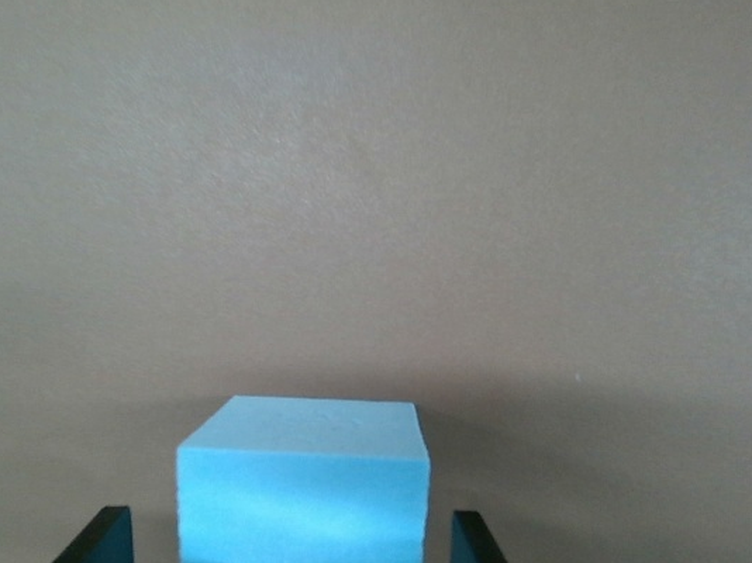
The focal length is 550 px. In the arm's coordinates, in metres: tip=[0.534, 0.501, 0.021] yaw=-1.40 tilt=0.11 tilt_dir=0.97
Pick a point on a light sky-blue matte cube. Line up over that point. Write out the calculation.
Light sky-blue matte cube: at (302, 525)
Where the gripper would land: (297, 521)
Offset right in the picture ≈ 0.006 m
Offset up in the picture ≈ 0.013 m
Picture right, in the arm's axes = (cos(yaw), sin(yaw)) = (cos(-1.40), sin(-1.40)) = (0.170, -0.985)
Picture up, in the arm's axes = (-sin(yaw), cos(yaw)) = (0.985, 0.170)
Move = offset right × picture right + offset up × picture up = 0.006 × (0.170, -0.985) + 0.013 × (0.985, 0.170) = (0.014, -0.004) m
Target = tip + move = (0.534, 0.501) + (0.014, -0.004) = (0.548, 0.497) m
Distance to move = √(0.014² + (-0.004)²) = 0.015 m
Lined up to begin with (within 0.02 m)? 0.015 < 0.02, so yes
